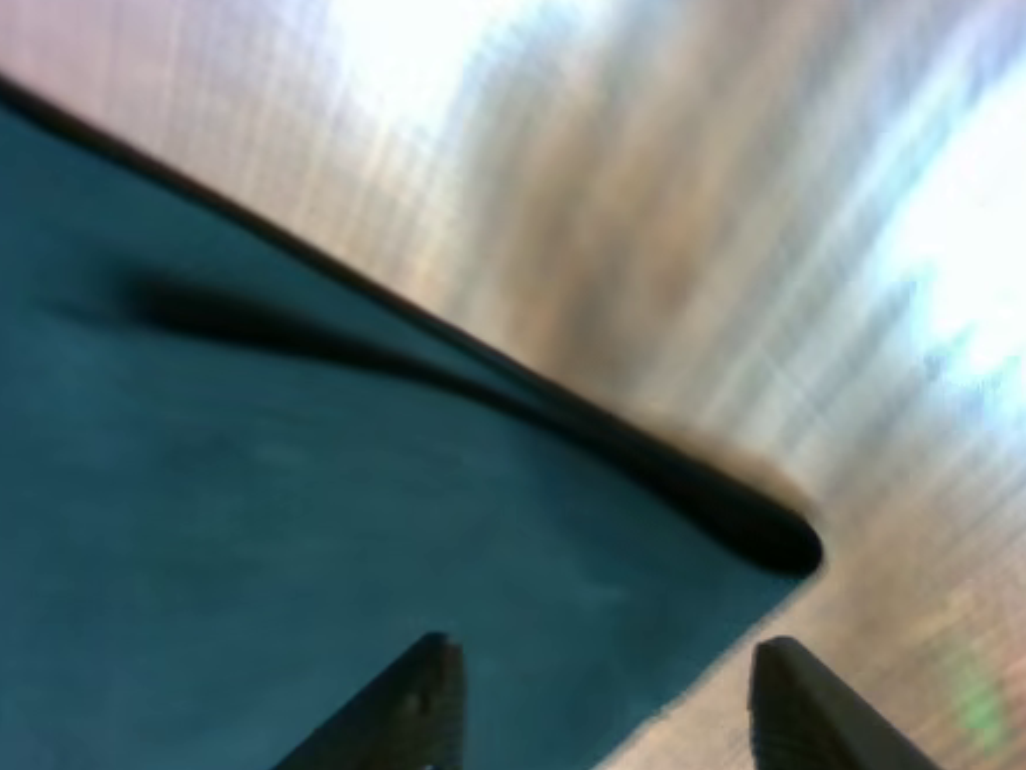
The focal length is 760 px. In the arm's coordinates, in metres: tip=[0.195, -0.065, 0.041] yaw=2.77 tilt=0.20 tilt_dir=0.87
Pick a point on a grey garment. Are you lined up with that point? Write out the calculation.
Grey garment: at (189, 515)
Spot straight below the gripper: (624, 437)
Gap right in the image ≈ -0.090 m
Gap up in the image ≈ -0.026 m
Image right, in the arm's axes = (cos(yaw), sin(yaw)) = (cos(2.77), sin(2.77)) = (-0.932, 0.363)
Image up, in the arm's axes = (-sin(yaw), cos(yaw)) = (-0.363, -0.932)
Move = gap right · image right + gap up · image up = -0.090 · (-0.932, 0.363) + (-0.026) · (-0.363, -0.932) = (0.093, -0.008) m
Target = tip + move = (0.195, -0.065) + (0.093, -0.008) = (0.288, -0.073) m
Length of the move = √(0.093² + (-0.008)²) = 0.093 m
Lined up (within 0.02 m)? 0.093 ≥ 0.02, so no
